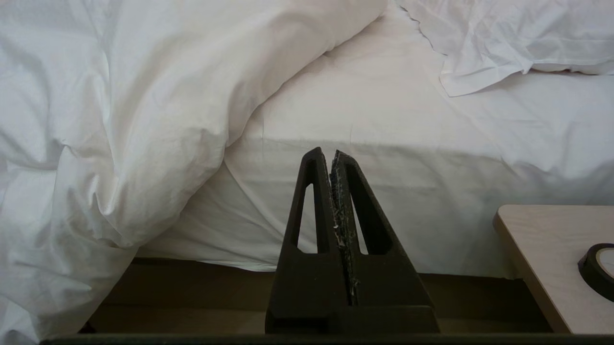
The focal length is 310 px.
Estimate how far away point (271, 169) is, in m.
0.405
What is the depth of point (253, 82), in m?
0.373
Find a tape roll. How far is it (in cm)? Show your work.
Pixel: (596, 265)
Opposite edges: (596, 244), (596, 291)
Span in the image = 291 - 244 = 47 px
True span ≈ 4.4 cm
Depth = focal length * true span / span in the image = 310 * 4.4 / 47 = 29.0 cm
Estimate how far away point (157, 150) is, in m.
0.327
